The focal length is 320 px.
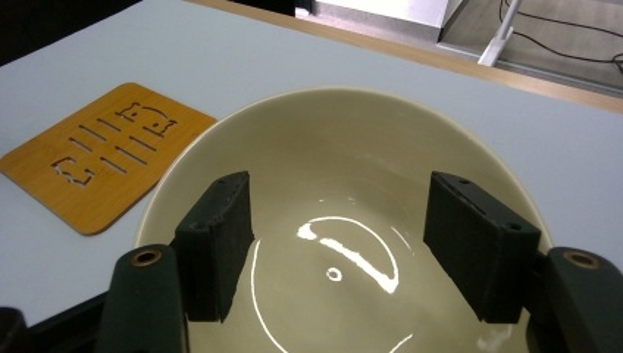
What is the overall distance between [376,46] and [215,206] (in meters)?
0.404

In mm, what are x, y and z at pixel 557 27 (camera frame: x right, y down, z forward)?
(1374, -830, 1767)

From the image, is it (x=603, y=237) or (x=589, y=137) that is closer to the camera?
(x=603, y=237)

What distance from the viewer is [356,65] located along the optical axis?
0.357 meters

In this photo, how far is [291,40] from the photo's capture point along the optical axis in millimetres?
398

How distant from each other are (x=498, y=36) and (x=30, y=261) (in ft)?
6.365

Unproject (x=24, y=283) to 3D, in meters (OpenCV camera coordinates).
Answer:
(-0.184, 0.069, 0.204)

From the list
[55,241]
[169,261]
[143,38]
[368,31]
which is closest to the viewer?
[169,261]

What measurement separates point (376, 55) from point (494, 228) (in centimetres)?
33.8

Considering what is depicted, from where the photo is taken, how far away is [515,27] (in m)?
1.781

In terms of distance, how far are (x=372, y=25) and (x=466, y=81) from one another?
1654 millimetres

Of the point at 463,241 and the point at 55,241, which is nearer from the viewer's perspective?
the point at 463,241

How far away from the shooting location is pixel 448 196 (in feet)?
0.294

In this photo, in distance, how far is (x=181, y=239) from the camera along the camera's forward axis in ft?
0.220

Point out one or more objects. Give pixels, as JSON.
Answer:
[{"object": "bowl", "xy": [346, 161]}]

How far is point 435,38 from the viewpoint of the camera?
165.4 centimetres

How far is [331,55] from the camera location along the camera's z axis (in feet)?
1.223

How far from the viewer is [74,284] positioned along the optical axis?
20.3 centimetres
